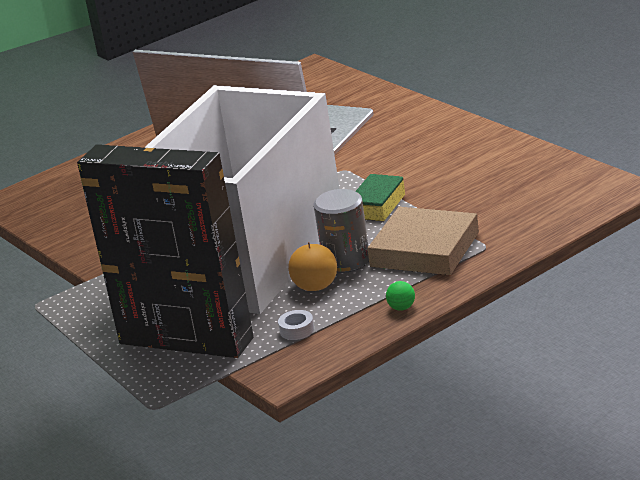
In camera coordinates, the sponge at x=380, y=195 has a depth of 2.61 m.
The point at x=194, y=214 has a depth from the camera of 2.21 m.
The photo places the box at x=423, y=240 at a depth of 2.46 m.
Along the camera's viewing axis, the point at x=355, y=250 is 2.46 m out.
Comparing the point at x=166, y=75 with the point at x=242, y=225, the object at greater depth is the point at x=166, y=75.
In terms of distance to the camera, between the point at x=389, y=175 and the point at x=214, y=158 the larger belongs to the point at x=389, y=175.
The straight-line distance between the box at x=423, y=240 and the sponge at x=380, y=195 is 0.17 m.
